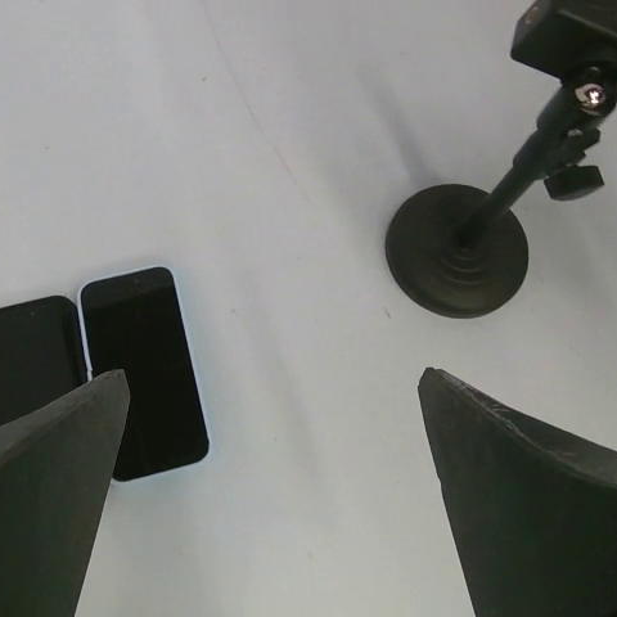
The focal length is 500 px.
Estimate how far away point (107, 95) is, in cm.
43.1
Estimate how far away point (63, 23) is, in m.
0.452
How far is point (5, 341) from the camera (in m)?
0.355
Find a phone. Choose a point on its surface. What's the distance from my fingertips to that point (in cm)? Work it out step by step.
Where the fingertips would meet: pixel (274, 372), depth ≈ 14.9 cm
Phone: pixel (135, 334), depth ≈ 36.2 cm
Ahead = object depth - fingertip depth = 36.2 - 14.9 = 21.3 cm
Right of the fingertips ≈ -10.3 cm
Down from the fingertips ≈ -0.2 cm
Total distance = sqrt(ahead^2 + right^2 + down^2) = sqrt(21.3^2 + (-10.3)^2 + (-0.2)^2) = 23.7 cm
